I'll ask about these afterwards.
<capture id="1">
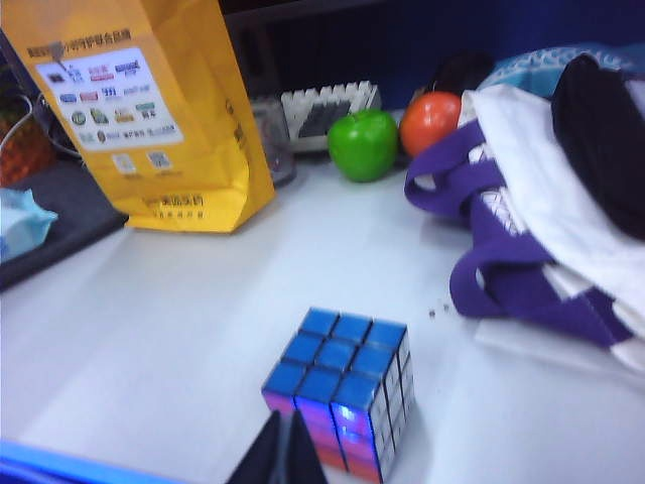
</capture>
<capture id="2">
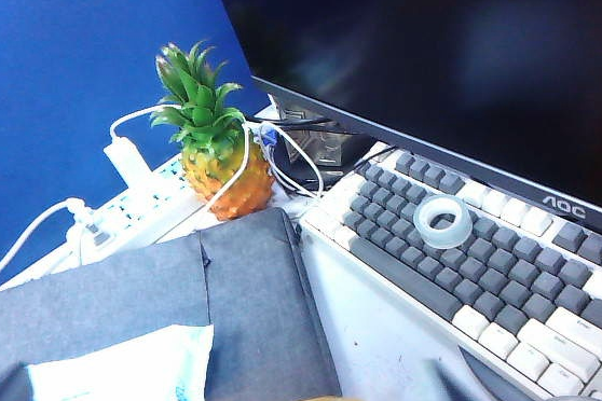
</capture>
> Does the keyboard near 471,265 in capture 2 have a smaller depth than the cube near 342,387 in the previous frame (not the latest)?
No.
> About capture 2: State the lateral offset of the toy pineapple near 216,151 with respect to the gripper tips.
6 centimetres to the left.
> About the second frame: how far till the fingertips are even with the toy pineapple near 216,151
41 centimetres.
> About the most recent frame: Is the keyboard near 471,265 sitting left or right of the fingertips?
Right.
